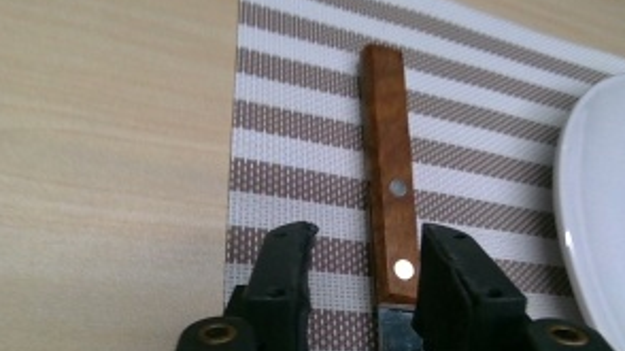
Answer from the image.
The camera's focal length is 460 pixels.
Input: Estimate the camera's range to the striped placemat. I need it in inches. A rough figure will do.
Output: 8 in
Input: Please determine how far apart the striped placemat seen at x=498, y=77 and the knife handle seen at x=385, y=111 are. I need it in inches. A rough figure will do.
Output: 3 in
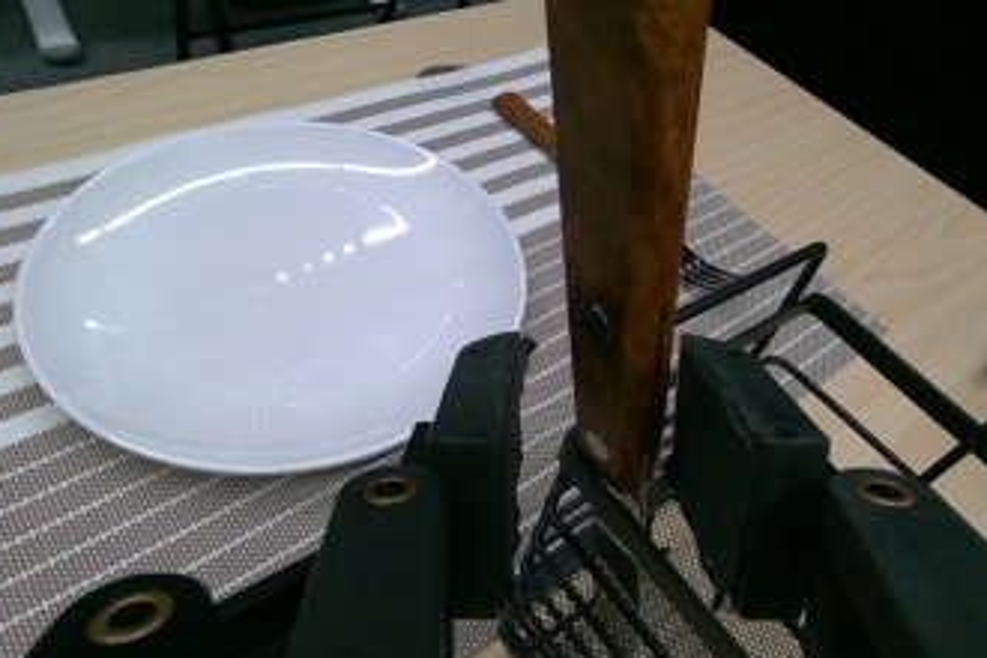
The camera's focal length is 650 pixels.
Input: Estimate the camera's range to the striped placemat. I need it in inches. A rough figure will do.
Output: 8 in
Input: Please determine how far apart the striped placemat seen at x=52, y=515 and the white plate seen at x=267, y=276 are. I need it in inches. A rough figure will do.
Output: 5 in
